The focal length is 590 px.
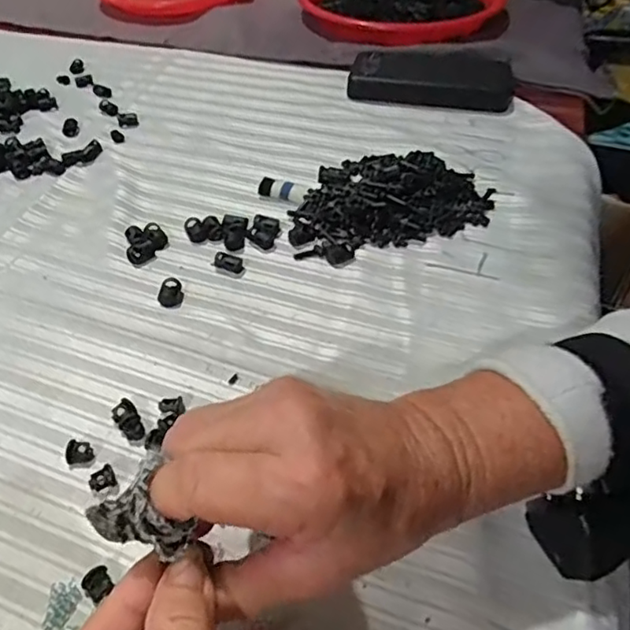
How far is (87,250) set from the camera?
0.421m

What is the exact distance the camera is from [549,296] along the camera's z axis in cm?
40.2

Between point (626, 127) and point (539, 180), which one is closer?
point (539, 180)

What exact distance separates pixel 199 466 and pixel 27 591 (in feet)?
0.440

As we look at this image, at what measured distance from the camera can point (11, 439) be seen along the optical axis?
315mm

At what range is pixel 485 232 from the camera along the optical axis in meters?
0.447

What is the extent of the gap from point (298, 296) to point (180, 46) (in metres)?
0.425

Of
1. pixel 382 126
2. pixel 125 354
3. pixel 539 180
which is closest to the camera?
pixel 125 354

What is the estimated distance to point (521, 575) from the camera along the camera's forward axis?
292 mm

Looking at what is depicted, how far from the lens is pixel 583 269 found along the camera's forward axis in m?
0.419

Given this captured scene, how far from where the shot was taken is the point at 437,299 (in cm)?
40.2

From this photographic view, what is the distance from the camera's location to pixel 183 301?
39.2 cm

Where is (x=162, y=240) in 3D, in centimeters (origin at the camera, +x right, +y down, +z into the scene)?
(-11.4, -5.6, 42.9)

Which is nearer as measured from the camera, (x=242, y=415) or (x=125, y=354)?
(x=242, y=415)

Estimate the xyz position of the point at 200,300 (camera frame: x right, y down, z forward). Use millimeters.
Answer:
(-78, -10, 393)

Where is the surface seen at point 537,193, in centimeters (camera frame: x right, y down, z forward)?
(16.4, -9.3, 46.8)

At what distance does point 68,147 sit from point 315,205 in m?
0.244

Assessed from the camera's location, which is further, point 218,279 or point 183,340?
point 218,279

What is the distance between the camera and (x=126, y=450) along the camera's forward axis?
318mm

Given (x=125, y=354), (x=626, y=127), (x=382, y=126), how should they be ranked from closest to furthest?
(x=125, y=354), (x=382, y=126), (x=626, y=127)

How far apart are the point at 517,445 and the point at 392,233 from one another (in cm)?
22.2

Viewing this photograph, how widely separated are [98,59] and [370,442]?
0.595 m

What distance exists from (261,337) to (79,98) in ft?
1.241
